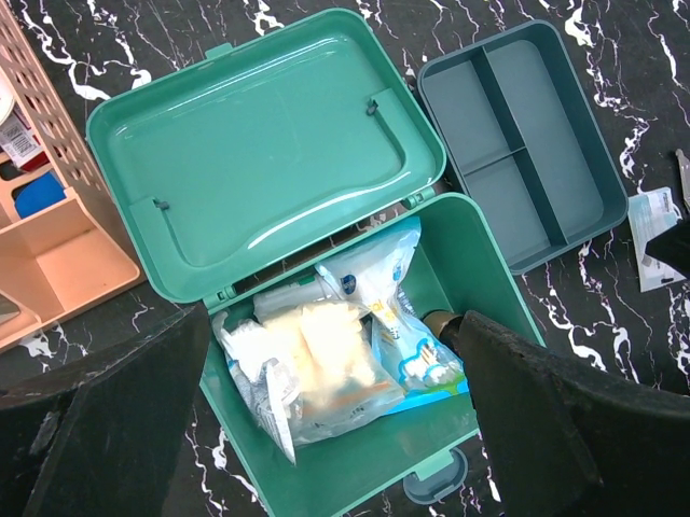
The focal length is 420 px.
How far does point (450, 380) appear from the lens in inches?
13.39

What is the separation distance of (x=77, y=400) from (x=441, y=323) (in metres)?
0.32

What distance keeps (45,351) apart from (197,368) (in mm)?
306

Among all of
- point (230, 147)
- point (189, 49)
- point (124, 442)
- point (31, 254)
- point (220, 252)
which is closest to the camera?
point (124, 442)

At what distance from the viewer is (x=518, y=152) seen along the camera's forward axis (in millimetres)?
418

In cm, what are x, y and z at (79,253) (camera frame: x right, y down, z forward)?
(-22.2, -0.7, 36.1)

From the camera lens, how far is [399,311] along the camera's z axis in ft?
1.10

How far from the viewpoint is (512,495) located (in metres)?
0.10

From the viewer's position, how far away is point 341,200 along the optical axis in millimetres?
293

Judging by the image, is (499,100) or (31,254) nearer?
(31,254)

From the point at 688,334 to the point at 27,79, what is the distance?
66.7 cm

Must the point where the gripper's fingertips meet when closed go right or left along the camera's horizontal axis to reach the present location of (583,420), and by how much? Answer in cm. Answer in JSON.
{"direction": "right", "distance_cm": 4.5}

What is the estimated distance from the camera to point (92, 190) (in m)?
0.33

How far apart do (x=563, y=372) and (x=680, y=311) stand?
0.49m

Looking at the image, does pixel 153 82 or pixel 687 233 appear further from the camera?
pixel 687 233

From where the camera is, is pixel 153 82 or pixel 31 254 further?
pixel 31 254

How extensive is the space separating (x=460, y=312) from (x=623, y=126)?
10.83 inches

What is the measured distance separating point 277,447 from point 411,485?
0.10m

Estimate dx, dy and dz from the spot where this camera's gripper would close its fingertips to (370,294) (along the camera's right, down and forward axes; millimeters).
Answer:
(27, 6, 172)

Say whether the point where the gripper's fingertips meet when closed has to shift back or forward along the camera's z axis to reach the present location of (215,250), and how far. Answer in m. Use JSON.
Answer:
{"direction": "forward", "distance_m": 0.137}

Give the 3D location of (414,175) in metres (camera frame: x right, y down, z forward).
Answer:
(0.055, -0.061, 0.301)

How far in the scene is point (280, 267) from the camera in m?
0.27

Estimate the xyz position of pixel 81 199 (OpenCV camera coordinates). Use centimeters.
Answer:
(-17.5, -4.2, 28.6)

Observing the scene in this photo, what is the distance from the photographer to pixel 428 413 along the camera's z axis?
0.34 meters

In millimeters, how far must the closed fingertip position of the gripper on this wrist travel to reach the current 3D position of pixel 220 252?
157

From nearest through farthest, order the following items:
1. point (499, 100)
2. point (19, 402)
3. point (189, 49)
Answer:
point (19, 402), point (189, 49), point (499, 100)

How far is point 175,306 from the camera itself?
0.38 meters
